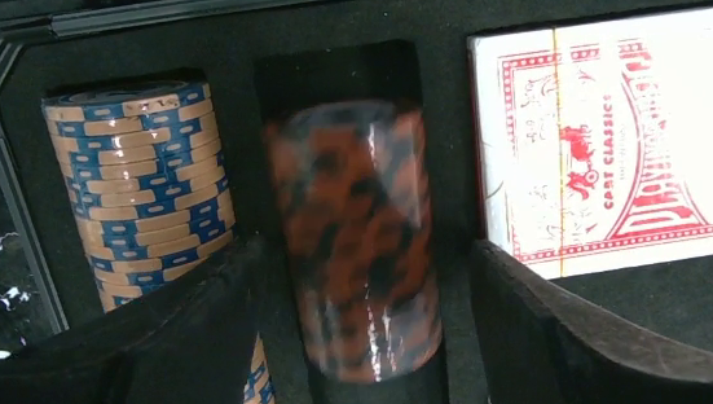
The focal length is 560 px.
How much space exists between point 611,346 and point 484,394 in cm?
9.6

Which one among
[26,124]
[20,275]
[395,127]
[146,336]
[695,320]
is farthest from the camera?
[20,275]

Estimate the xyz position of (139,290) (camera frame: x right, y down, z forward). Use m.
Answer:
(-0.052, 0.021, 0.136)

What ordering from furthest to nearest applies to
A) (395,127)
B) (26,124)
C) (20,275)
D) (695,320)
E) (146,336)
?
(20,275)
(695,320)
(26,124)
(395,127)
(146,336)

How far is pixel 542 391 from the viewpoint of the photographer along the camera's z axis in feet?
0.302

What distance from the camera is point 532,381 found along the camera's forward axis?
0.099 meters

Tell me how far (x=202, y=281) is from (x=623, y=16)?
0.111 meters

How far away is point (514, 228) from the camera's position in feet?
0.472

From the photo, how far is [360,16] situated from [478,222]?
0.199 feet

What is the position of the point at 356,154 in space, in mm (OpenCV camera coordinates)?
(0, -10, 117)

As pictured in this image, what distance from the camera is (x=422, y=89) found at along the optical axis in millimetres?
138

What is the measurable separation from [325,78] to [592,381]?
9.7cm

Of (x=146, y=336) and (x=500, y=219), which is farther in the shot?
(x=500, y=219)

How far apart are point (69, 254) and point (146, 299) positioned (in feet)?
0.205

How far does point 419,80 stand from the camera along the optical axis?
0.138 metres

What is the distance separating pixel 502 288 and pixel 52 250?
116 mm

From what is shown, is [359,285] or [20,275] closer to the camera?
[359,285]

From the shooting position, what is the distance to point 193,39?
0.433 ft

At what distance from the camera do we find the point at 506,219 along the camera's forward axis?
0.143 meters

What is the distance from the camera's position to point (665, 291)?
0.157m

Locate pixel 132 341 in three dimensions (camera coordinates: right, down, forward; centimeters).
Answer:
(-3.2, 2.0, 8.2)

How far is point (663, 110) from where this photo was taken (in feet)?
0.440
